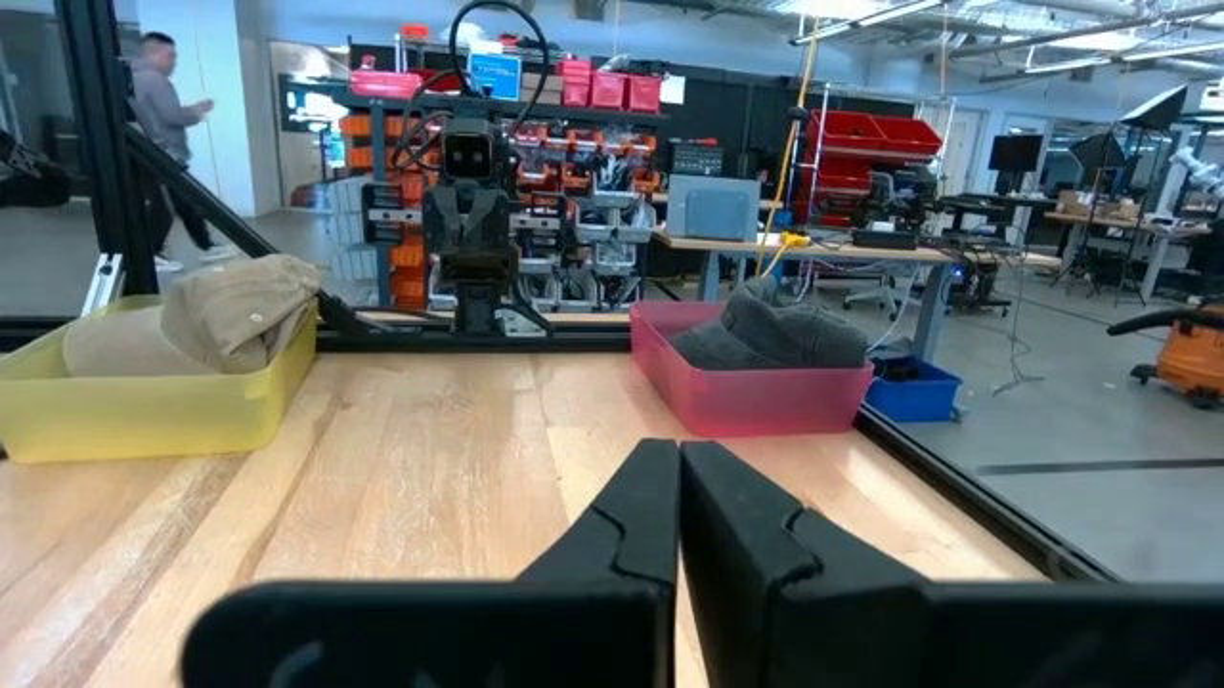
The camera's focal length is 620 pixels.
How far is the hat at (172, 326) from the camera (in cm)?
50.5
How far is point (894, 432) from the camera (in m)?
0.558
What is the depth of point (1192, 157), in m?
4.440
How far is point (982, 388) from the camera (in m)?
3.180
